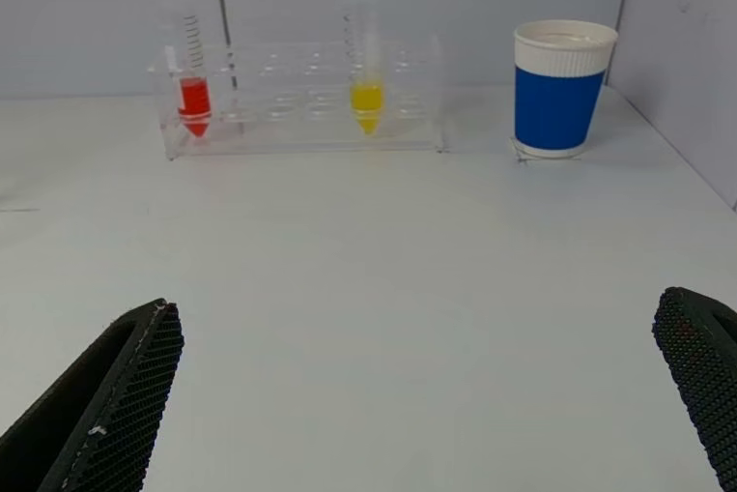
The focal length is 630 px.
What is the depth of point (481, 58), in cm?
65.3
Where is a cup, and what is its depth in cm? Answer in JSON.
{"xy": [564, 47], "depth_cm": 45.1}
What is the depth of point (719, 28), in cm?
45.4
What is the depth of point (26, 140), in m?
0.582
